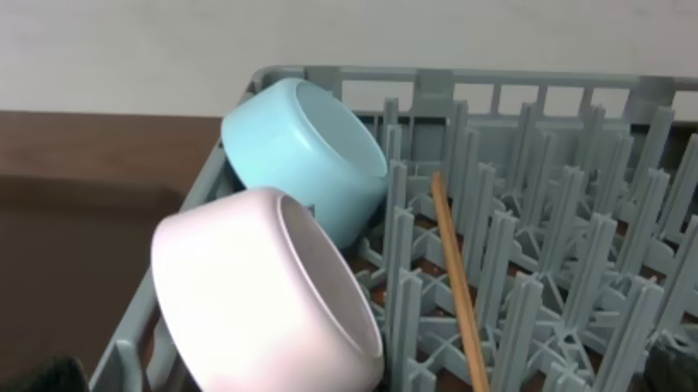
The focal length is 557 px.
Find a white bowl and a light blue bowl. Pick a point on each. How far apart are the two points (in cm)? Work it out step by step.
White bowl: at (264, 310), depth ≈ 19.6 cm
Light blue bowl: at (309, 147), depth ≈ 32.0 cm
Gap across the image ≈ 6.8 cm
Depth gap = 32.0 − 19.6 = 12.4 cm
Straight-line distance = √(gap across the image² + depth gap²) = √(6.8² + 12.4²) = 14.1 cm
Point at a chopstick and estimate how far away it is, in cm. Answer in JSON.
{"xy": [464, 320], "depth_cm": 31.7}
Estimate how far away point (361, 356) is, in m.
0.211
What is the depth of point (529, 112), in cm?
47.7
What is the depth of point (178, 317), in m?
0.191
